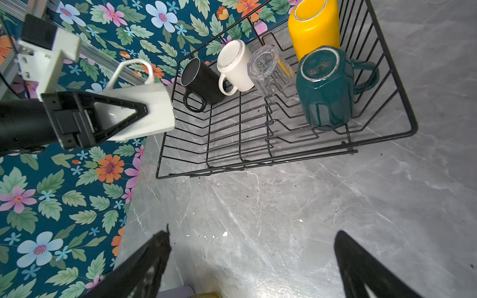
Input: Were the black mug at (199, 79) moved across to the gripper's other side, would it appear right of the gripper in the image?
Output: Yes.
Input: Were the wrist camera rolled upside down about its lens axis, would the black mug at (199, 79) show up to the right or left of the green mug at (327, 89)?
Output: Right.
Input: If a background remover erased everything farther away than the nearer of the green mug at (327, 89) and the black mug at (199, 79), would the green mug at (327, 89) be erased?
Output: No.
Input: If the green mug at (327, 89) slid into the tall white mug at (236, 54), which way would the tall white mug at (236, 54) get knocked from the camera's view, left or right?
Output: Left.
